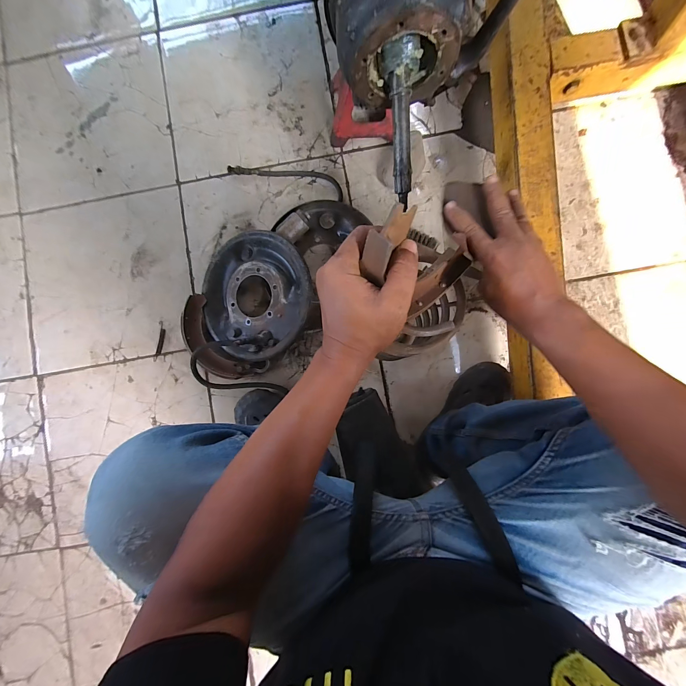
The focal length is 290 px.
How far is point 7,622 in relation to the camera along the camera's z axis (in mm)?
665

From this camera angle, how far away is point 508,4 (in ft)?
1.184

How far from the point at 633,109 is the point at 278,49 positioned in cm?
84.7

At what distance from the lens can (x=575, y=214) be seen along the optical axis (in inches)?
26.86

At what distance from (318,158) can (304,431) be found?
0.698m

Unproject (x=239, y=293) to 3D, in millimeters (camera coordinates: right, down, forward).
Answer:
(-241, -114, 684)

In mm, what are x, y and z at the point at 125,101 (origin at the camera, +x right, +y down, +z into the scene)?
(-533, -592, 721)

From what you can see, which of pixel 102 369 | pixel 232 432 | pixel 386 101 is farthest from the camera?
pixel 102 369

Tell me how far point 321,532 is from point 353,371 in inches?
8.60

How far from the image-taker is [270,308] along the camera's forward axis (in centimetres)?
63.4

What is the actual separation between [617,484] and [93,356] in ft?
3.178

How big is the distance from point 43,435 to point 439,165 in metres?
1.137

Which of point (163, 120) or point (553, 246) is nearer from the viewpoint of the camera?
point (553, 246)

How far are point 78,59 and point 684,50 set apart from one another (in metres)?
1.275

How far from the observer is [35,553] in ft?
2.219

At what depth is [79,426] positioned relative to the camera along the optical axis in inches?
27.48

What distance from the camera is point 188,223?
0.714m

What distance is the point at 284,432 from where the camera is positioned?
0.782 ft

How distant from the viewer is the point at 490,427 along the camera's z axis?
0.487 metres

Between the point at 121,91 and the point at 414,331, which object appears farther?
the point at 121,91

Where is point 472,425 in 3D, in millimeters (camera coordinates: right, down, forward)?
(224, 144, 510)

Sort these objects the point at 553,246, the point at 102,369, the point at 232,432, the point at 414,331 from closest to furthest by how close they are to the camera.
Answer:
the point at 232,432 < the point at 414,331 < the point at 553,246 < the point at 102,369
